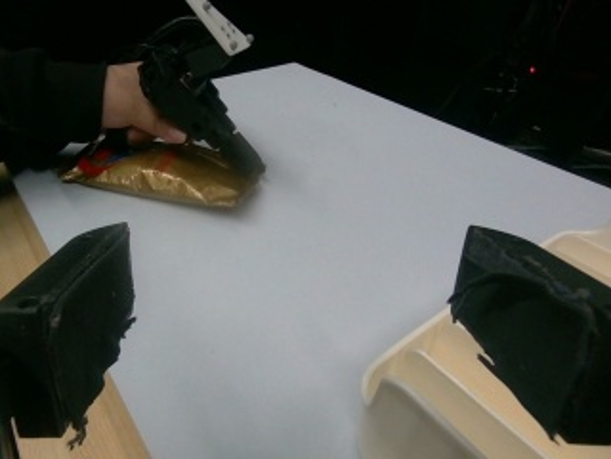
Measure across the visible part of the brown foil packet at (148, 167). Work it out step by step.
True span: about 18.5 cm
Edges: (77, 157), (257, 183)
Span in the image = sqrt((257 - 77)^2 + (183 - 157)^2) = 182 px
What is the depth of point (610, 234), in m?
0.270
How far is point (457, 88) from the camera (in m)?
1.503
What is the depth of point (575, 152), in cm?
170.0
